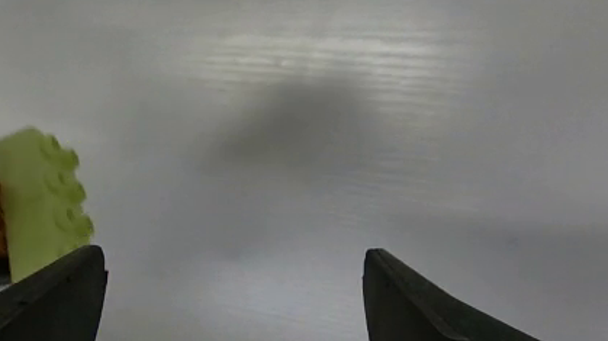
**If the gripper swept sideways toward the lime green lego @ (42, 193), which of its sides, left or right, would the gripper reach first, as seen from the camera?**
right

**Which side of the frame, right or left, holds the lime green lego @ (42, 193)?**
left

